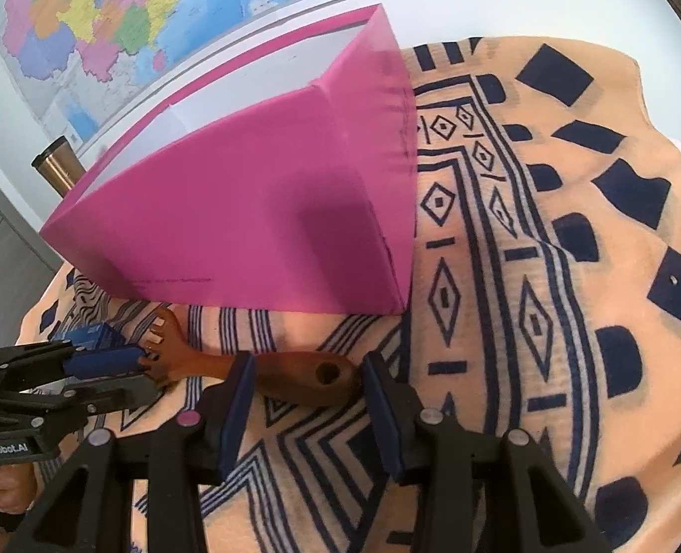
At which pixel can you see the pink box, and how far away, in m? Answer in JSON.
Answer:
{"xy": [269, 209], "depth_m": 0.099}

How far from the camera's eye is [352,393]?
0.118 meters

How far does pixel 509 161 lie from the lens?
17.9cm

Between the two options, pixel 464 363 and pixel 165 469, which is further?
pixel 464 363

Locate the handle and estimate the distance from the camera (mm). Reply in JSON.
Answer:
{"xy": [314, 373], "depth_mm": 116}

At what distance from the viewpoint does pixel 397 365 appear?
0.122 m

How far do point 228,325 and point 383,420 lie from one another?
11.8 cm

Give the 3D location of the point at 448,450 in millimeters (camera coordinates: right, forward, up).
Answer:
(28, 63, -42)

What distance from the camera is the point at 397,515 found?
0.082 meters

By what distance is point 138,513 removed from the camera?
9.9 centimetres

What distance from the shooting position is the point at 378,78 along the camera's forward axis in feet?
0.364

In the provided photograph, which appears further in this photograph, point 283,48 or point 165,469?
point 283,48

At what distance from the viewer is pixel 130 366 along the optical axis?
6.09 inches

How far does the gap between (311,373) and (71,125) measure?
29.66 inches

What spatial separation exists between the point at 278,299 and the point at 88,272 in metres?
0.200

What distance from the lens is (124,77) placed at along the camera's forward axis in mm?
321

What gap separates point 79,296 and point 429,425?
0.355 m

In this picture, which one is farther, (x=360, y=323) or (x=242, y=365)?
(x=360, y=323)

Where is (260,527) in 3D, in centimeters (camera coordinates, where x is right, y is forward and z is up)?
(-2.9, 9.0, -10.2)
